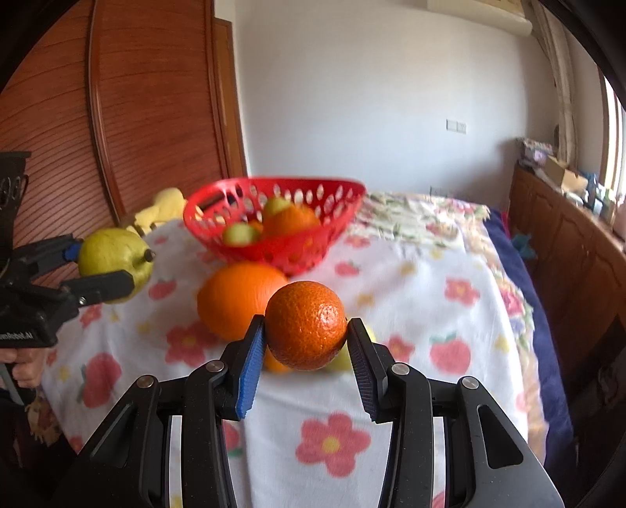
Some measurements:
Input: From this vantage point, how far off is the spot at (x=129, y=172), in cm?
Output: 71.8 cm
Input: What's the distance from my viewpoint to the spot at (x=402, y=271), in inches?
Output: 12.1 in
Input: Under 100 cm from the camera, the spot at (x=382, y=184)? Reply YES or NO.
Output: NO
